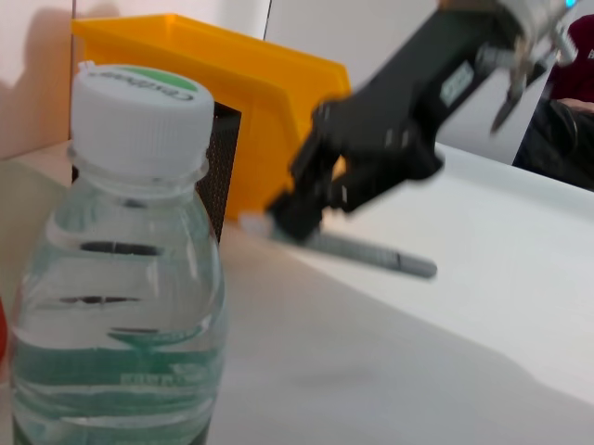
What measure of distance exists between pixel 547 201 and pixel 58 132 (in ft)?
1.75

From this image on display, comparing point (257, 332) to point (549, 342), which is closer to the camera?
point (257, 332)

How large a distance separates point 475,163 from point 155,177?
67.3cm

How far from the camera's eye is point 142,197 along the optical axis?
5.30 inches

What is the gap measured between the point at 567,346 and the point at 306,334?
194 millimetres

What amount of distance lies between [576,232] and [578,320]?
7.56 inches

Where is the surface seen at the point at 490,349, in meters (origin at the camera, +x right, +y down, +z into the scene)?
(0.134, 0.084, 0.383)

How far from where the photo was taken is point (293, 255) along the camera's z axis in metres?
0.44

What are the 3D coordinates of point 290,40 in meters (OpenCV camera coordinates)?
(-0.001, -0.275, 0.842)

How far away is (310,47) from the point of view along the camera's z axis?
2.747 feet

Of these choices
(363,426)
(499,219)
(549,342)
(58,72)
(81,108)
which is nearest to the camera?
(81,108)

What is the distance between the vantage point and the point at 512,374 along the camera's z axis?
364mm

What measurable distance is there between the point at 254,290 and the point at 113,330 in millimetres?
245

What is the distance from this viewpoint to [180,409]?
0.16 m

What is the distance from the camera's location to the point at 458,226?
55.1 centimetres

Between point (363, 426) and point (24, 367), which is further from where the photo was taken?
point (363, 426)

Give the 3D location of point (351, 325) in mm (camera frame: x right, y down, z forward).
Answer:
(40, 66, 372)

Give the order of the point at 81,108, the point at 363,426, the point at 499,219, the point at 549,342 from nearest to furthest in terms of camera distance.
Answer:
the point at 81,108, the point at 363,426, the point at 549,342, the point at 499,219

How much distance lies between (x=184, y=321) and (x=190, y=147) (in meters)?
0.05

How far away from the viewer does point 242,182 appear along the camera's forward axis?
441mm

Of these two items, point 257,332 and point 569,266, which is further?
point 569,266

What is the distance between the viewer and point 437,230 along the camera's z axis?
535mm

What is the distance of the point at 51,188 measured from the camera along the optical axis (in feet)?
1.10
